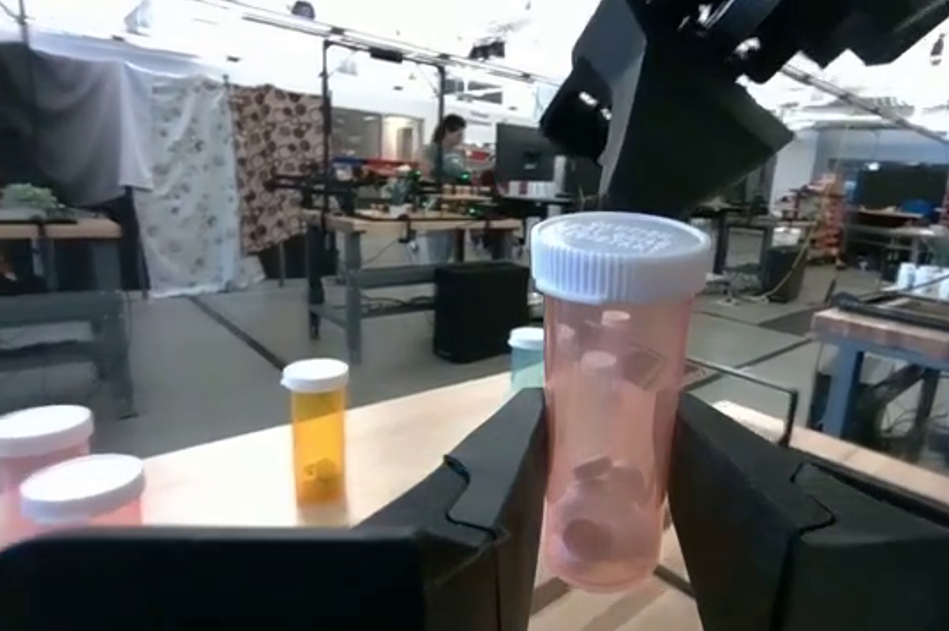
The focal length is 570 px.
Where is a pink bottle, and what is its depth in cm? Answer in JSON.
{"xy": [618, 261], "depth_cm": 7.7}
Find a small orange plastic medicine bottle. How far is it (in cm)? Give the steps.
Location: (316, 378)
Endpoints: (315, 360), (315, 503)
Size in pixels = 503 - 360 = 143 px
Actual size: about 6.6 cm
Distance from the camera = focal length * actual size / size in pixels = 570 * 6.6 / 143 = 26.3 cm
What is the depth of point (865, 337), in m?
1.462
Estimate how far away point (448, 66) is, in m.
4.711
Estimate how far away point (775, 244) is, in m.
5.276
